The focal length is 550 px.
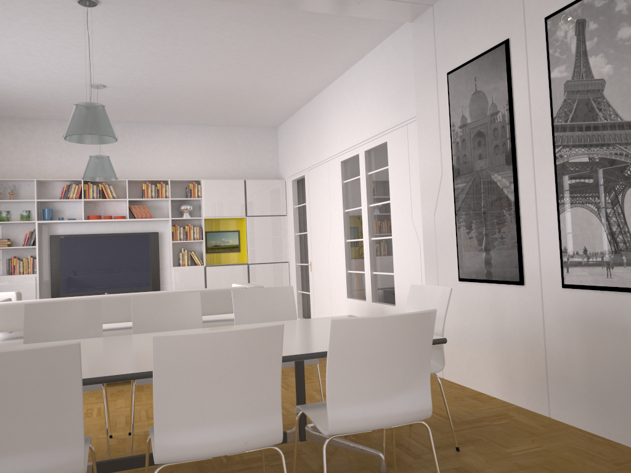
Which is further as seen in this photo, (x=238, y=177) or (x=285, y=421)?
(x=238, y=177)

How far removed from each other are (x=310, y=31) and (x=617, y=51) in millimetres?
3372

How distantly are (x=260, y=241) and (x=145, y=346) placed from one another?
6.66 meters

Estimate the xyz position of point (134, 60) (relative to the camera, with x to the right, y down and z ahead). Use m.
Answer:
(-2.11, -1.92, 6.37)

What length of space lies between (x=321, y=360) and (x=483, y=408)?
2266 mm

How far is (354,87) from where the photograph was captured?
271 inches

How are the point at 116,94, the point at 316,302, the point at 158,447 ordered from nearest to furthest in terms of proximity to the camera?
the point at 158,447, the point at 116,94, the point at 316,302

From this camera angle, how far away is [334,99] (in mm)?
7518

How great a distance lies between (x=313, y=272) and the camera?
8.51 meters

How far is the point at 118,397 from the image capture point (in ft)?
15.4

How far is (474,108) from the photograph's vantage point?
4316 mm

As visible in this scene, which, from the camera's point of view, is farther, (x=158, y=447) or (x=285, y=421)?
(x=285, y=421)

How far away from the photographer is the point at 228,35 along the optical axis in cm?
578

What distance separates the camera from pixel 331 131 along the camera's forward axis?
25.1 ft

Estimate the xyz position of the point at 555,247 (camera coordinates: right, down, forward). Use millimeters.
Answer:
(1573, 150, 3581)

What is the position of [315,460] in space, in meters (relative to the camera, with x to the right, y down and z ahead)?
(0.00, 1.34, 3.10)

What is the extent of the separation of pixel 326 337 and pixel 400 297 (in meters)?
3.09

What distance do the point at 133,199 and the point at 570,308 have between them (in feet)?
23.5

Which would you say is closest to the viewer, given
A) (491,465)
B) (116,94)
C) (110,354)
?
(110,354)

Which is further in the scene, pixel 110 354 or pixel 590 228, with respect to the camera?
pixel 590 228

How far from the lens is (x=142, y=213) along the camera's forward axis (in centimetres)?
899

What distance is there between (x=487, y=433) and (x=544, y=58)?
8.06 ft

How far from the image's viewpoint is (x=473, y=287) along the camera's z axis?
14.5 ft
